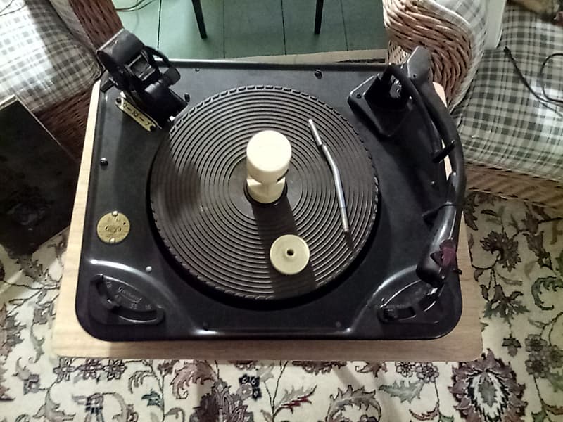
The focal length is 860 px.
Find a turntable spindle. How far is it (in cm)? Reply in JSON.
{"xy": [267, 165], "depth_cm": 75.3}
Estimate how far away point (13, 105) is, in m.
1.021
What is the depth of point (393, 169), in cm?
86.2
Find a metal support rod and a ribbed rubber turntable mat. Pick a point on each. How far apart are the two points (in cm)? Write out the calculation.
Metal support rod: at (334, 175), depth ≈ 83.0 cm
Ribbed rubber turntable mat: at (243, 224), depth ≈ 81.1 cm
Gap in the image plane ≈ 10.0 cm
Depth gap = 83.0 - 81.1 = 1.9 cm
Straight-line distance = sqrt(gap in the image plane^2 + depth gap^2) = sqrt(10.0^2 + 1.9^2) = 10.2 cm
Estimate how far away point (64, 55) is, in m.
1.054
